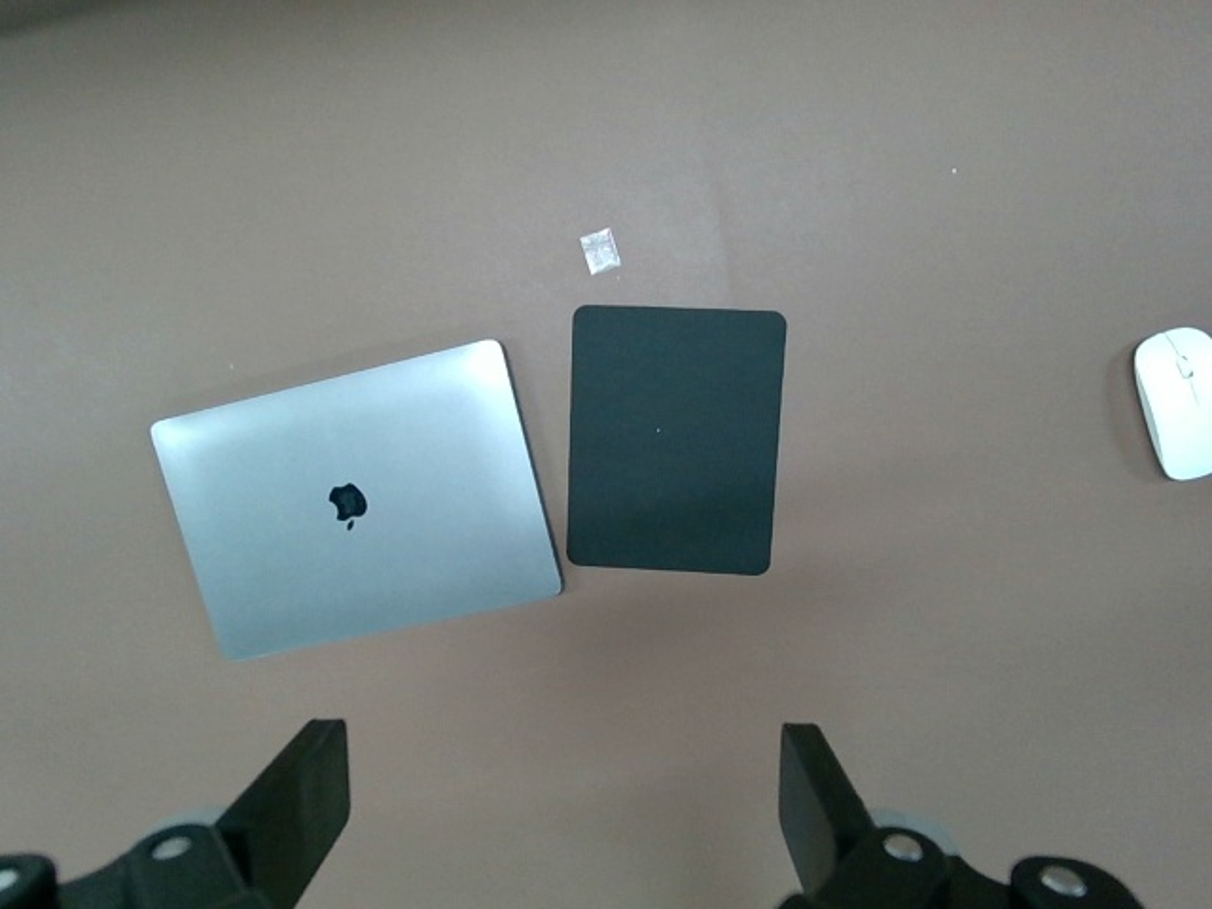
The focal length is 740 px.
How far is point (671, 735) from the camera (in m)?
0.612
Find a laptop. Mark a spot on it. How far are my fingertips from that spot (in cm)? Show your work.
Where the fingertips would meet: pixel (565, 740), depth: about 16.4 cm
Laptop: pixel (360, 502), depth: about 58.9 cm
Forward = object depth - fingertip depth = 58.9 - 16.4 = 42.5 cm
Right of the fingertips: about -19.2 cm
Down from the fingertips: about -3.0 cm
Distance = sqrt(forward^2 + right^2 + down^2) = sqrt(42.5^2 + (-19.2)^2 + (-3.0)^2) = 46.7 cm
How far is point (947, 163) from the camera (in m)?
0.530
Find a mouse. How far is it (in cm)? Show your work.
Position in the image: (1171, 360)
Opposite edges: (1173, 330), (1173, 478)
Span in the image = 478 - 330 = 148 px
Physical span: about 10.8 cm
Depth = focal length * physical span / span in the image = 740 * 10.8 / 148 = 54.0 cm
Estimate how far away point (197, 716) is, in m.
0.643
